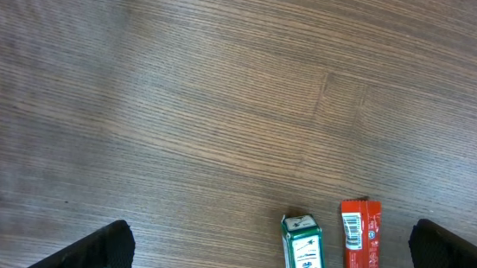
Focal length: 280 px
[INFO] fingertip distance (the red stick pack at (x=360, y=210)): 17.4 cm.
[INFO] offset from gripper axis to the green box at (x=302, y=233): Right by 2.4 cm, down by 9.5 cm.
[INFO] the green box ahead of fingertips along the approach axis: 9.5 cm.
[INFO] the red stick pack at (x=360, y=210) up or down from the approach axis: Down.
